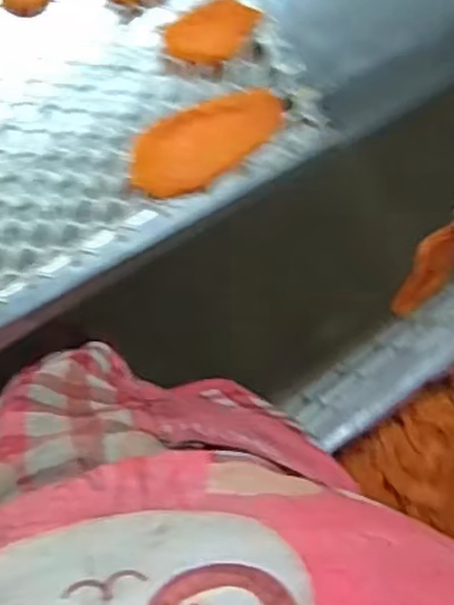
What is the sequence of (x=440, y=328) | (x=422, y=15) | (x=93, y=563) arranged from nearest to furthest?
(x=93, y=563) → (x=422, y=15) → (x=440, y=328)

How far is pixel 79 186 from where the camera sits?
1.591ft

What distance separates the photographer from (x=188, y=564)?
0.725ft

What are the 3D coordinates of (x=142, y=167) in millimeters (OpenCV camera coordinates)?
(-59, -95, 495)

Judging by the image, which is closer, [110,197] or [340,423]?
[110,197]

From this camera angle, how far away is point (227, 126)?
495 millimetres

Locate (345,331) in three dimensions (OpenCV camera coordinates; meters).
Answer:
(0.205, 0.047, 1.302)

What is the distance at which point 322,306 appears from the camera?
4.243 ft

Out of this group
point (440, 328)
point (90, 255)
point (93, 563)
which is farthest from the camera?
point (440, 328)

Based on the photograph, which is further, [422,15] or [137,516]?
[422,15]

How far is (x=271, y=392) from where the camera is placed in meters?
1.349

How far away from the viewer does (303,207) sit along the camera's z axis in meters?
1.243

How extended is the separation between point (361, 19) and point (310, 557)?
1.419 ft

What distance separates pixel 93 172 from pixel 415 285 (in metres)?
0.231

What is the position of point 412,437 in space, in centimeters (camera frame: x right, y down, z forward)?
(28.2, 20.4, 117.0)

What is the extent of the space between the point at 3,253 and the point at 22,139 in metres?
0.082

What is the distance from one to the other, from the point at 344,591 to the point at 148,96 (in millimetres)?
377

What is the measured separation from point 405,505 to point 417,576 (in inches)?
38.43

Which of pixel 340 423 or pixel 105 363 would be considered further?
pixel 340 423

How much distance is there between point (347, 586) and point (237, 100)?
35.4 cm

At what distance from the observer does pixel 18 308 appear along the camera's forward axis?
0.478 m

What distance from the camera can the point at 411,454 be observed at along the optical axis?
116.5 centimetres

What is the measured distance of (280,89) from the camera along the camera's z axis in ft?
1.678
